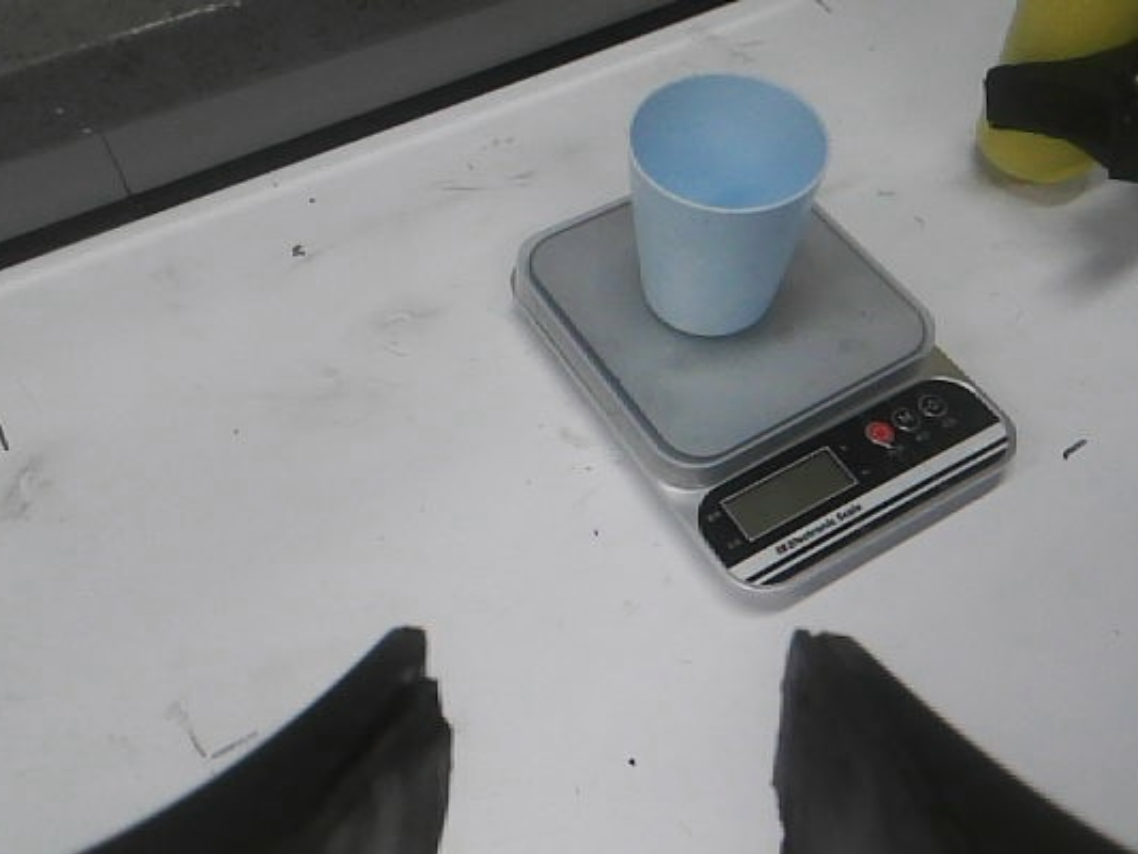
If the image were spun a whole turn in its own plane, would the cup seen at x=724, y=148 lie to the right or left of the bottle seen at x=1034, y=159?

Left

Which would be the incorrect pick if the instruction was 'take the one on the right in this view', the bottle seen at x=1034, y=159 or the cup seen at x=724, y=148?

The cup

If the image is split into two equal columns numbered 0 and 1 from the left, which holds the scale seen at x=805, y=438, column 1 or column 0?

Column 1

